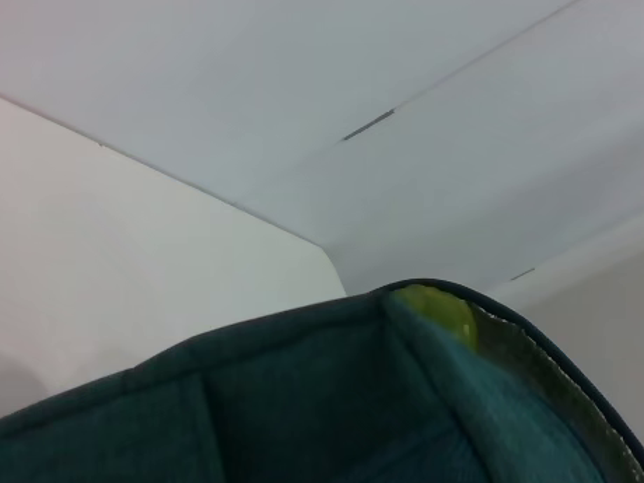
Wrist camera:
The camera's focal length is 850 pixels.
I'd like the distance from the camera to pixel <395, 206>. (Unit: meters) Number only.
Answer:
0.811
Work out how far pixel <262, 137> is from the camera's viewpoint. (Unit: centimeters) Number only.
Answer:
58.9
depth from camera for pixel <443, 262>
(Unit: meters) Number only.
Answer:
1.040
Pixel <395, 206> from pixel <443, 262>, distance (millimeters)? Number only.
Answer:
250
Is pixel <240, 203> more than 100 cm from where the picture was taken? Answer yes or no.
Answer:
no
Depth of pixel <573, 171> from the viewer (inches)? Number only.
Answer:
35.5
